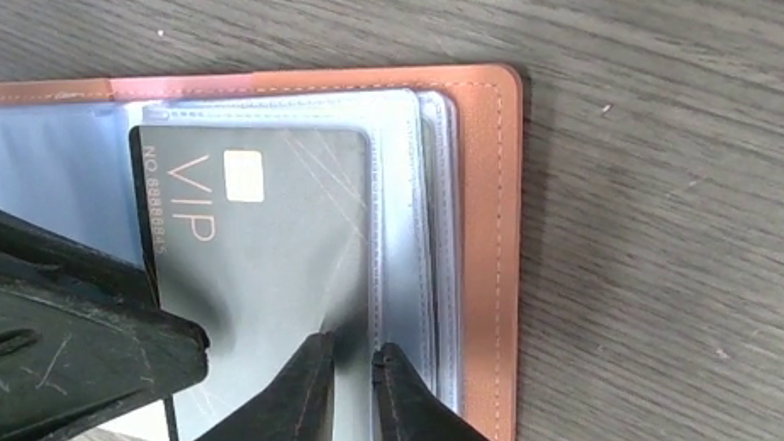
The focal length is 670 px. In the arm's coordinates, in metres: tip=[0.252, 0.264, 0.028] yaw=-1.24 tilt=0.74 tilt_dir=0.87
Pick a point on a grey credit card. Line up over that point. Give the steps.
Grey credit card: pixel (255, 224)
Going straight down, the gripper lands at: (351, 353)
Gap right in the image ≈ -0.022 m
Gap up in the image ≈ 0.029 m
Image right, in the arm's axes = (cos(yaw), sin(yaw)) = (cos(-1.24), sin(-1.24)) = (0.325, -0.946)
Image up, in the arm's axes = (-sin(yaw), cos(yaw)) = (0.946, 0.325)
Move = gap right × image right + gap up × image up = -0.022 × (0.325, -0.946) + 0.029 × (0.946, 0.325) = (0.020, 0.030) m
Goal = tip + move = (0.252, 0.264) + (0.020, 0.030) = (0.272, 0.294) m
Length of the move = √(0.020² + 0.030²) = 0.036 m
Already lined up (within 0.02 m)? 0.036 ≥ 0.02, so no
